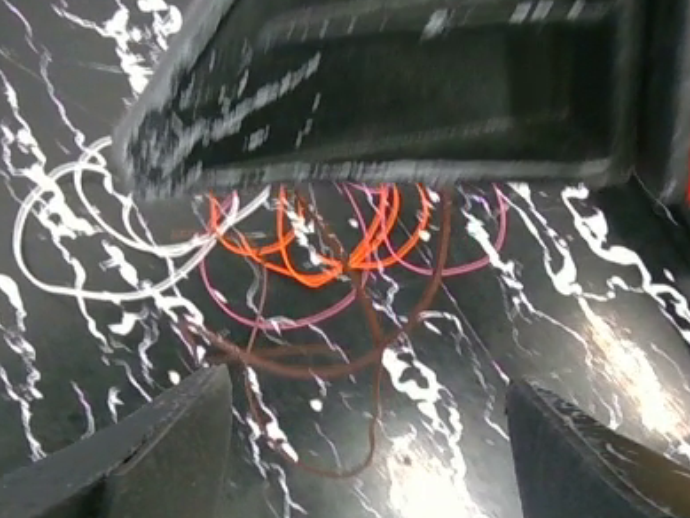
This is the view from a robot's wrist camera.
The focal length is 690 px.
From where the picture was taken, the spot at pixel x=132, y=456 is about 4 inches away.
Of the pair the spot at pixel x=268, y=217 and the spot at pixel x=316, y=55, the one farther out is the spot at pixel x=268, y=217.
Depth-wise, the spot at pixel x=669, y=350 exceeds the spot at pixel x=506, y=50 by 14 inches.
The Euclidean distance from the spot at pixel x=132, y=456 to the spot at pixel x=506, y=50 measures 3 inches.
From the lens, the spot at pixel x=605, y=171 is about 4 inches away.
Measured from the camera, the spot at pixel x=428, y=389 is 17 inches away.
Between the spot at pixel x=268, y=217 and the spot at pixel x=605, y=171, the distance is 15 inches.
